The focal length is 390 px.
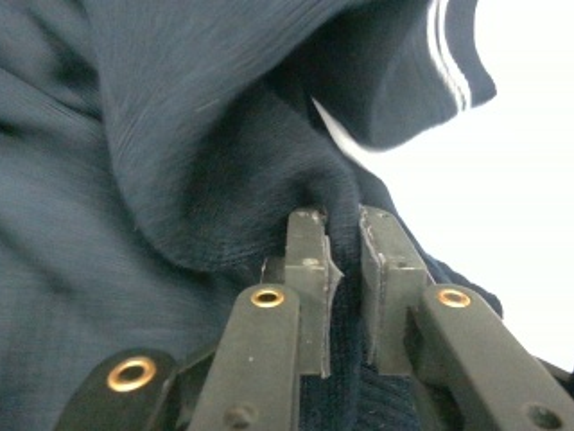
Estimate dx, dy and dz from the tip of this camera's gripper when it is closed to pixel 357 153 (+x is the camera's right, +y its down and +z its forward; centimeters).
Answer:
(1.4, -3.1, 4.4)

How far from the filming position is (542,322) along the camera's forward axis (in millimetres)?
136

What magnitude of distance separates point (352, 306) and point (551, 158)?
124mm

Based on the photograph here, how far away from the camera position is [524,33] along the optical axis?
0.584 ft

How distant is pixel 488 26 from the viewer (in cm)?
17.9

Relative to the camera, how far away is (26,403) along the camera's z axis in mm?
101

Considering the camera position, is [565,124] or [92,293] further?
[565,124]

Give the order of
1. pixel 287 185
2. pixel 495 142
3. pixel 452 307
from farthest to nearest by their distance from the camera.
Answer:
1. pixel 495 142
2. pixel 287 185
3. pixel 452 307

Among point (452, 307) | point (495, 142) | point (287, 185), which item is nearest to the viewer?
point (452, 307)

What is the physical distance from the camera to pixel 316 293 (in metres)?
0.077

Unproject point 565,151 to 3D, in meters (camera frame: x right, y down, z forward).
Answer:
(0.118, -0.027, 0.158)

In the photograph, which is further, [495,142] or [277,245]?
[495,142]

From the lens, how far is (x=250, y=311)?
0.067 meters

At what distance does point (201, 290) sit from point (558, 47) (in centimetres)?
19.2

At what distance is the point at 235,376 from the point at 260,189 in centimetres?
6.5

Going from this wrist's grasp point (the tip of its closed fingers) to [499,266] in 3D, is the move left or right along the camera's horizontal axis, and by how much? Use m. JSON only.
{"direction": "right", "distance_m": 0.066}

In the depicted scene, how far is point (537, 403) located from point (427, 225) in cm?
10.5

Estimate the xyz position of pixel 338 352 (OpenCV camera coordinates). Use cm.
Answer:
(1.2, 3.2, 9.1)

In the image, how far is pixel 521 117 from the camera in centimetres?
16.3

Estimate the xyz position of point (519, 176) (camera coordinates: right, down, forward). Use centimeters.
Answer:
(9.5, -1.6, 15.4)

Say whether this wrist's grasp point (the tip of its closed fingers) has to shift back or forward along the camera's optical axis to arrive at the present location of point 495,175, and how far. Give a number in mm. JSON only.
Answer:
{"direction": "forward", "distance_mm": 42}

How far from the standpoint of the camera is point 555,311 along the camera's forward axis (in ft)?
0.451

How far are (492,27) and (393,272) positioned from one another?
0.163 meters

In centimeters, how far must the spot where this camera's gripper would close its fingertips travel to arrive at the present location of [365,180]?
2.5

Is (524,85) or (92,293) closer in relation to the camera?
(92,293)

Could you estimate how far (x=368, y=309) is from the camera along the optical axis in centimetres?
8.5
